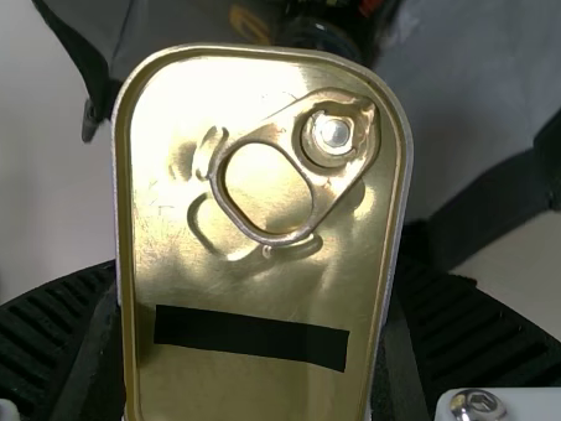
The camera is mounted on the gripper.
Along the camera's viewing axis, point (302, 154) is 9 cm out.
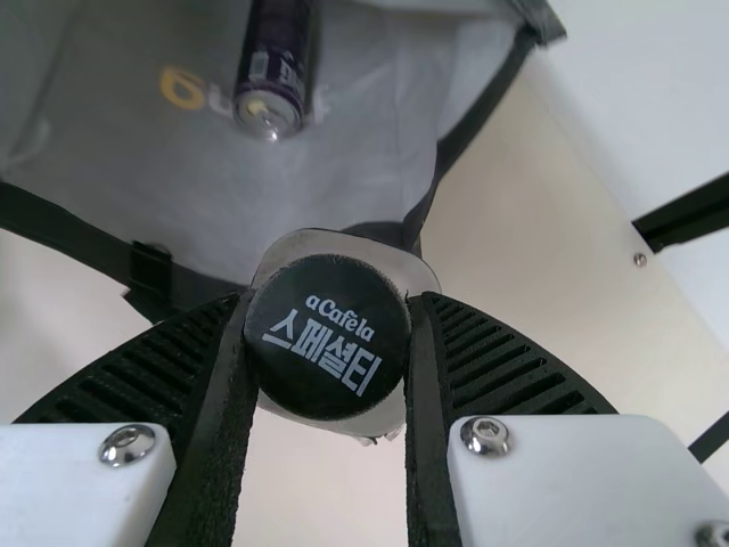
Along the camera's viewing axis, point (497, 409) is 8 cm out.
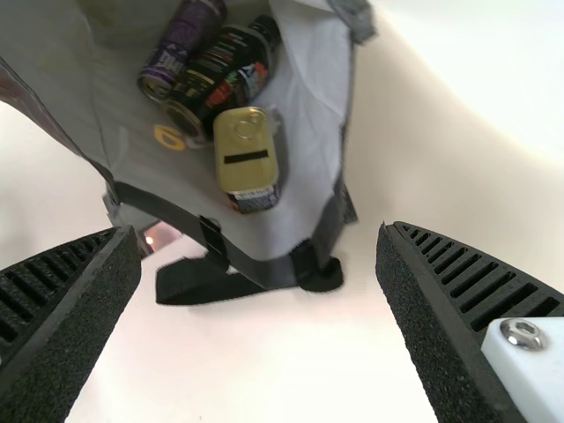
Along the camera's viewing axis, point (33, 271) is 9 cm out.
